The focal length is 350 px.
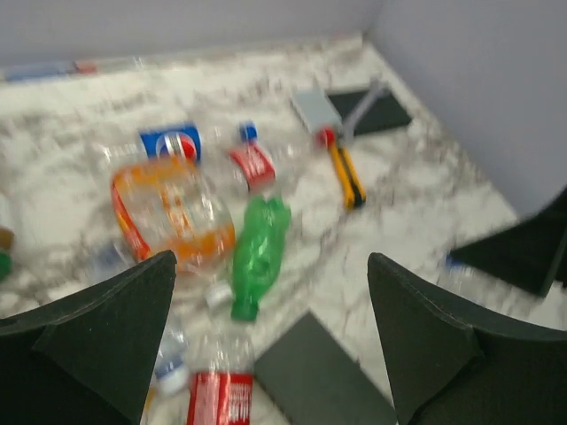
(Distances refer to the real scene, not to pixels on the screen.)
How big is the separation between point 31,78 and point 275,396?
558 millimetres

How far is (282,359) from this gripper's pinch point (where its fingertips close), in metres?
0.28

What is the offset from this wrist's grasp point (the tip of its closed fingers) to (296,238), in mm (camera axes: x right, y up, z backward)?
(21, -12, -350)

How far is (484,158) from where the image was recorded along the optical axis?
28.14 inches

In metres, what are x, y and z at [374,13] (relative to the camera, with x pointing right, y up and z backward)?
(0.204, 0.473, -0.800)

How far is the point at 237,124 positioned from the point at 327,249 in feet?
0.83

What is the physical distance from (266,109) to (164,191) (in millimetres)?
278

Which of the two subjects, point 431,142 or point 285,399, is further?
point 431,142

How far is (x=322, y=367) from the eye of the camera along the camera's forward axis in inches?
15.57

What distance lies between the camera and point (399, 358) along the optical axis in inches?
4.29

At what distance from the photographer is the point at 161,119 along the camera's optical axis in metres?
0.54

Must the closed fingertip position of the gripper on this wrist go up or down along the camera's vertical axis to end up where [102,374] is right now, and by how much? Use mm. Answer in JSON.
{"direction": "down", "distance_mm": 22}

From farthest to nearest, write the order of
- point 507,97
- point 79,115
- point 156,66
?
point 507,97, point 156,66, point 79,115

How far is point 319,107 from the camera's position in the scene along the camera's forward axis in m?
0.62

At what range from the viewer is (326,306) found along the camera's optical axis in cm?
46.0

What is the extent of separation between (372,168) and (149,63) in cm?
42.6

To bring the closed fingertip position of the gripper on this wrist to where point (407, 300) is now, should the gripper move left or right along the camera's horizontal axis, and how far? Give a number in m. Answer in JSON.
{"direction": "right", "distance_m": 0.042}

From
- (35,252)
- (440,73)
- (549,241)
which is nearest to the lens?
(549,241)

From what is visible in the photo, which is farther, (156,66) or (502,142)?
(502,142)

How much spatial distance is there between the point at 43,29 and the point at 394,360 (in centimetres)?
62.5

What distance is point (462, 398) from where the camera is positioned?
71 millimetres

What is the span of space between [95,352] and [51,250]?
38.5cm

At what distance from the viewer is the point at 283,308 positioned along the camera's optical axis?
1.453ft

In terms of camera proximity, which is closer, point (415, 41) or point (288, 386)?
point (288, 386)

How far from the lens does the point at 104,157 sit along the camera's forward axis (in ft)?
1.40

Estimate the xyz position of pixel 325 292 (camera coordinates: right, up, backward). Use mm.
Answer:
(53, -102, -469)

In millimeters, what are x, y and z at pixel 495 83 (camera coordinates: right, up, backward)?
(397, 253, -651)
